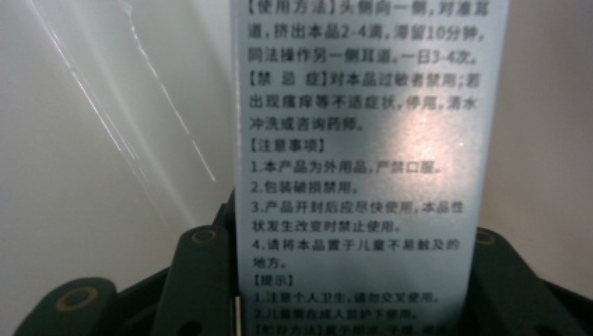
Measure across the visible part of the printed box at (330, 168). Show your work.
Physical size ≈ 4.8 cm
Edge pixels: (237, 168), (484, 168)
Size in pixels = 484 - 237 = 247 px
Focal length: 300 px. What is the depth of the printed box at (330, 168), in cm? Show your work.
Depth = focal length * physical size / size in pixels = 300 * 4.8 / 247 = 5.8 cm
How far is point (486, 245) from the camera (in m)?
0.075
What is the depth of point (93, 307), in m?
0.058
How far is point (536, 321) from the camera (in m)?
0.054
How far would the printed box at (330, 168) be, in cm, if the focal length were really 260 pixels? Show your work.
Depth = focal length * physical size / size in pixels = 260 * 4.8 / 247 = 5.1 cm
